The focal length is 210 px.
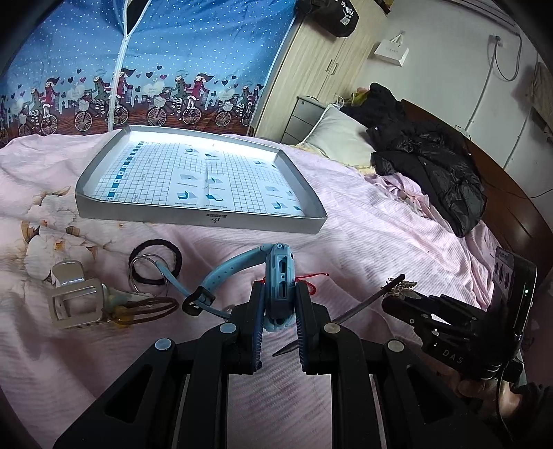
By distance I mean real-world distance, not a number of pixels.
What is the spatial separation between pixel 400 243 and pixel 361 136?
0.67m

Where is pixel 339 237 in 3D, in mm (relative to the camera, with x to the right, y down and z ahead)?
(100, 7, 337)

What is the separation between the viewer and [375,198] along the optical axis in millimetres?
488

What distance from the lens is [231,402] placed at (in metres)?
0.10

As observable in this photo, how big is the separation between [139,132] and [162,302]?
36.1cm

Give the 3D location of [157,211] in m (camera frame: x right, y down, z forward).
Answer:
(-0.133, -0.024, 0.206)

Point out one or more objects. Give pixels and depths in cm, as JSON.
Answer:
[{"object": "watch", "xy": [280, 287], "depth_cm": 11.5}]

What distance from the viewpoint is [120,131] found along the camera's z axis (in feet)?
0.92

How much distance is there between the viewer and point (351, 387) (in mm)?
46

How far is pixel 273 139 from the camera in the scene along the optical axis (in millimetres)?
1312

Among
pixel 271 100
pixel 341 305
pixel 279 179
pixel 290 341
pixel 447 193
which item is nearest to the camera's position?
pixel 290 341

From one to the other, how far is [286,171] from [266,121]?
0.95 meters

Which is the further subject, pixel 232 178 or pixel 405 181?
pixel 405 181

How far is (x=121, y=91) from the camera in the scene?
545mm

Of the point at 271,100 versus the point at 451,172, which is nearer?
the point at 451,172

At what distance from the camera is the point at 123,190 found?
0.757ft

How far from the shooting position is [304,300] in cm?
9.8

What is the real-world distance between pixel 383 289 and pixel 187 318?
0.616ft
